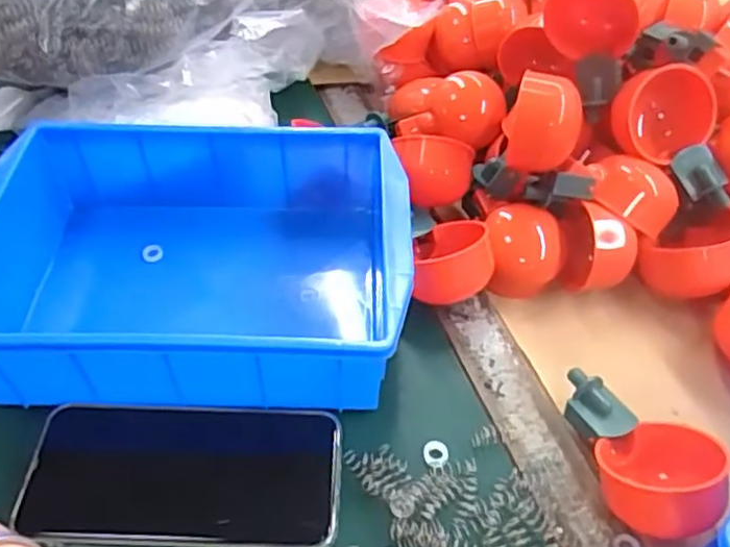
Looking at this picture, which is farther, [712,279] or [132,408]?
[712,279]

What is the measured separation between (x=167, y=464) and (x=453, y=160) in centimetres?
27.6

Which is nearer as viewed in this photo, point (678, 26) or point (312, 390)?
point (312, 390)

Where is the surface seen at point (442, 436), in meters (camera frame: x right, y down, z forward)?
(0.044, 0.093, 0.383)

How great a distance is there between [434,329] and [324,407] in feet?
0.308

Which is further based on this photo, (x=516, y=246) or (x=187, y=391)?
(x=516, y=246)

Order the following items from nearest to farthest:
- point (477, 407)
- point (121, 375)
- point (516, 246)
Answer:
point (121, 375), point (477, 407), point (516, 246)

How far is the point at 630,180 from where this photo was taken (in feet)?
1.449

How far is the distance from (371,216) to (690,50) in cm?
24.2

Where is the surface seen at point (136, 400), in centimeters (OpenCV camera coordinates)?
(-12.9, 7.1, 37.6)

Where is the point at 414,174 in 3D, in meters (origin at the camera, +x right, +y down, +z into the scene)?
(0.034, -0.069, 0.462)

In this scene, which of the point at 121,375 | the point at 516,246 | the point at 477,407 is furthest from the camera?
the point at 516,246

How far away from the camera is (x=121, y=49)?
0.479 metres

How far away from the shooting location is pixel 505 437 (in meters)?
0.385

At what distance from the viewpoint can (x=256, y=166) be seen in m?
0.458

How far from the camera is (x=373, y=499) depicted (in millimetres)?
359

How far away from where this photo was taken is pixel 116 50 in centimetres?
47.9

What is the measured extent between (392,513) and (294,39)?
340 millimetres

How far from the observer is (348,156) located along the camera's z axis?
1.480 feet

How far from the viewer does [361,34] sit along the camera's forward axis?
0.508 m

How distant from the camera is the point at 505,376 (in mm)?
414

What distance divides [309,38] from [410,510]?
351 mm

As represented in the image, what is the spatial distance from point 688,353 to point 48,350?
0.389 metres
